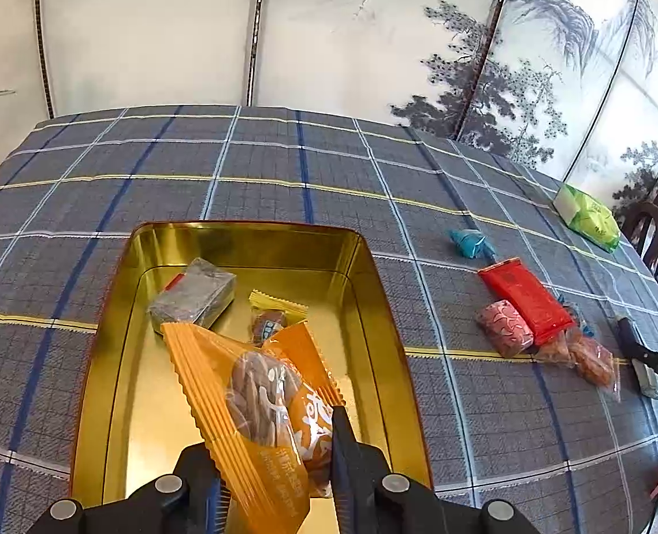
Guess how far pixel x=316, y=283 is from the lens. Estimated at 29.7 centimeters.
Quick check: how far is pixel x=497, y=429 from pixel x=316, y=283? Looks like 19.1 centimeters.
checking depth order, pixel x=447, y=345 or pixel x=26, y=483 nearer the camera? Pixel x=26, y=483 is nearer the lens.
